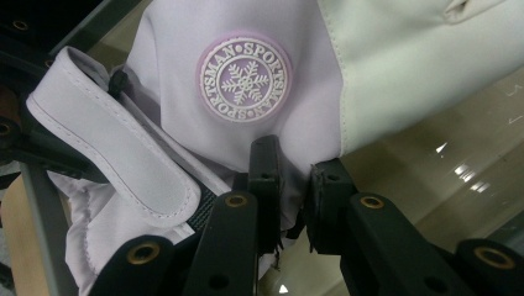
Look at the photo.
How wide should I open the fingers to get around the round snowflake badge @ <245, 79>?
1. 6 mm
2. 3 mm
3. 13 mm
4. 26 mm
4
How far off is the round snowflake badge @ <245, 79> from whoever took this picture?
1. 79 mm
2. 45 mm
1
